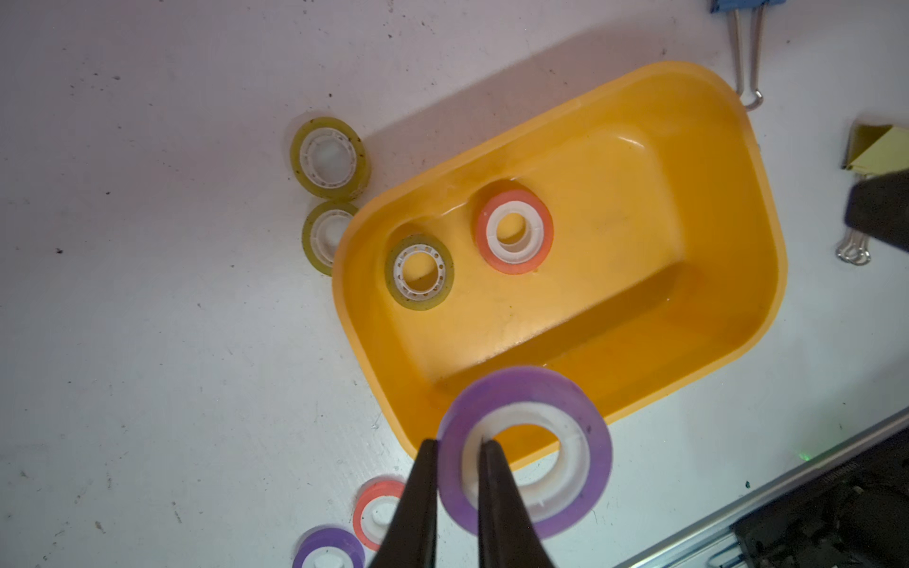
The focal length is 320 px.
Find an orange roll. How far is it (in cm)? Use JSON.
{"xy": [514, 264], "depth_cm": 21.8}
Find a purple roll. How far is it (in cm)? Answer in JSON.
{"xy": [522, 388], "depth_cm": 8.9}
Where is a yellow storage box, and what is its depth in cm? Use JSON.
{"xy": [638, 314], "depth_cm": 24.6}
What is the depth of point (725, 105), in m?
0.178
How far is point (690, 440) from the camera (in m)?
0.264
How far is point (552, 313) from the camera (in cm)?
24.1
